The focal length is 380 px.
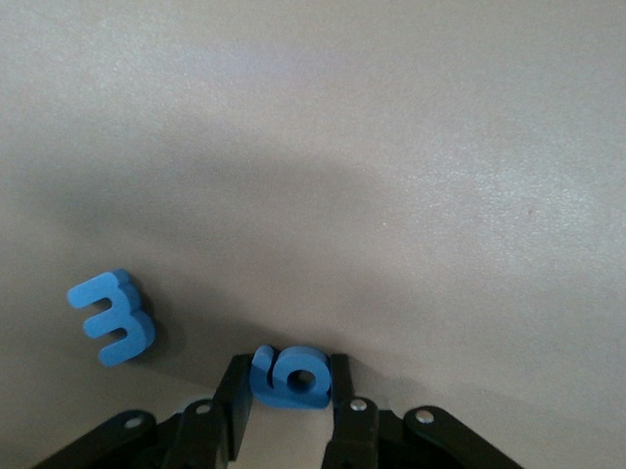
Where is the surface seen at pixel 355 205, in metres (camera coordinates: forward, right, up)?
(0.148, 0.016, 0.012)

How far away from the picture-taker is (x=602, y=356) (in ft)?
0.484

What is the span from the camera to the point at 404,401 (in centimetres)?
15.6

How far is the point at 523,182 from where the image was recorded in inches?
5.59

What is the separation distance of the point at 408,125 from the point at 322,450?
13.9 centimetres

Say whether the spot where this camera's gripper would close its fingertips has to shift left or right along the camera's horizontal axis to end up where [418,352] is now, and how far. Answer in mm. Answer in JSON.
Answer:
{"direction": "right", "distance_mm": 53}

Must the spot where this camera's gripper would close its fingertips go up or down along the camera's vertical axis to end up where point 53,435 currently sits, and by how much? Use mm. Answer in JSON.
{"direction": "down", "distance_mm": 31}

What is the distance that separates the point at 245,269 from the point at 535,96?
0.128m

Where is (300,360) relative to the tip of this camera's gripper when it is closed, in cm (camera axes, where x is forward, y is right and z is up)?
(-2.0, 0.5, 1.3)

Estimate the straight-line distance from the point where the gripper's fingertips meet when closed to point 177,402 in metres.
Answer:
0.051

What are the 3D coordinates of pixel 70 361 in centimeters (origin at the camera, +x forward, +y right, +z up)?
(16.6, -10.8, -5.5)

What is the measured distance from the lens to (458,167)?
143 mm

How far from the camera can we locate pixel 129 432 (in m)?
0.104

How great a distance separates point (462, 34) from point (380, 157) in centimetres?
5.3

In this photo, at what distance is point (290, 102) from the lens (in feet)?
0.474

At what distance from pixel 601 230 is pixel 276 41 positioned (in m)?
0.142

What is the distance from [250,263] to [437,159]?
84 millimetres

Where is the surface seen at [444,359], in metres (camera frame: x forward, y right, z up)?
(0.153, 0.052, -0.050)

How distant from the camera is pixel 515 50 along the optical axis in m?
0.136

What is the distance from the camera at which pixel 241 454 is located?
165 millimetres

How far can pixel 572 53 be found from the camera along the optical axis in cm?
13.5

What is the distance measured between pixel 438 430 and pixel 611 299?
96 mm
